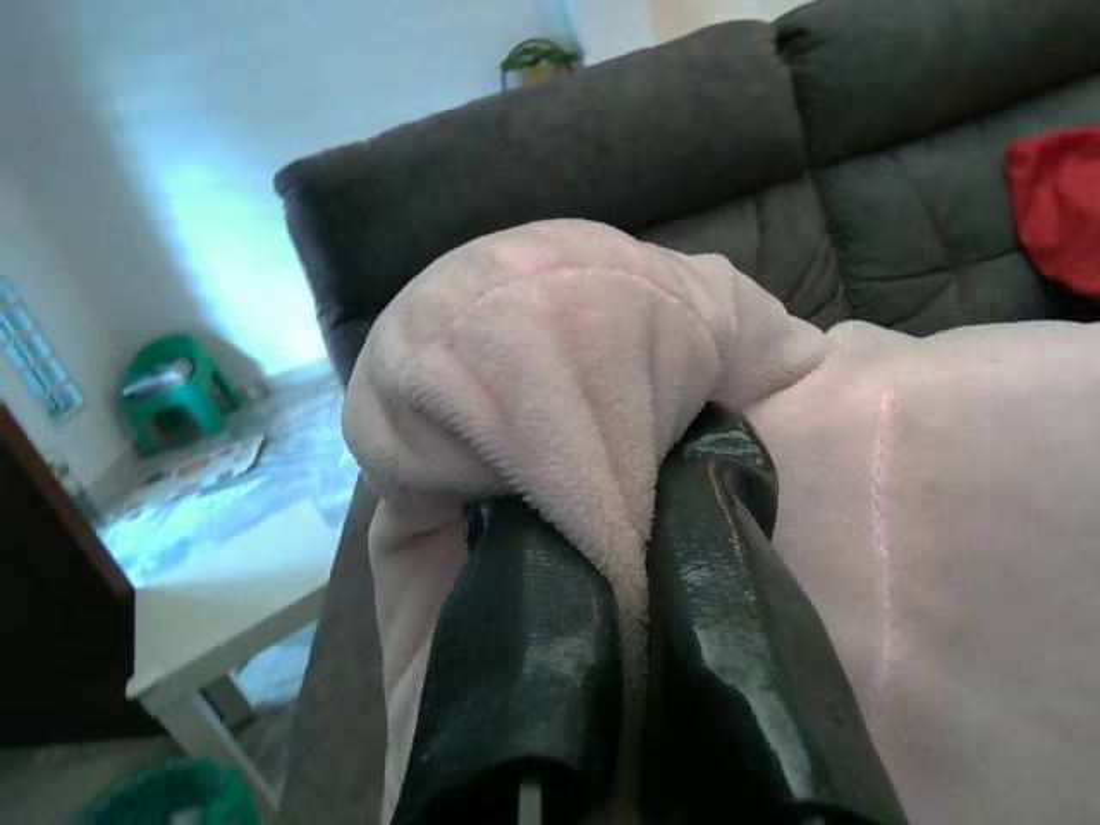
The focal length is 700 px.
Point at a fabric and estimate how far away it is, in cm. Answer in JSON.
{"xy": [1056, 167], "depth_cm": 91.4}
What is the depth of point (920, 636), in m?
0.092
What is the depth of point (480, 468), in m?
0.071
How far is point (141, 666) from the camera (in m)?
1.023
